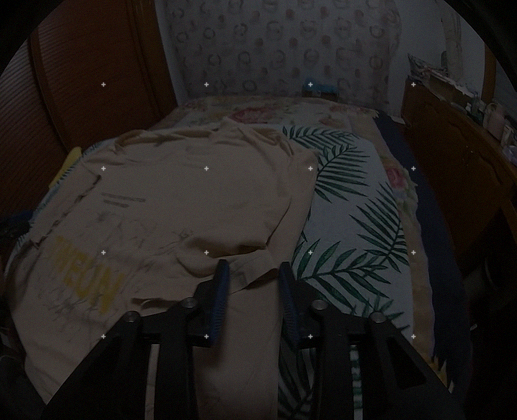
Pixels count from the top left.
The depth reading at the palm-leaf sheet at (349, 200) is 17.9 cm.
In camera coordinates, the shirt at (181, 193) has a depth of 20.9 cm.
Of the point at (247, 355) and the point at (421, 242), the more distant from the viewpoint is the point at (421, 242).
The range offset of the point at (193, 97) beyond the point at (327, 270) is 183.0 cm.
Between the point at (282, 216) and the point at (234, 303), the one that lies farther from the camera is the point at (282, 216).
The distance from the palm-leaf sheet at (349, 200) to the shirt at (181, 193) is 17.6 cm.
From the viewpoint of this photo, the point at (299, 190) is 18.8 cm away.
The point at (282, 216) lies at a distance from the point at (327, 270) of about 6.0 cm.
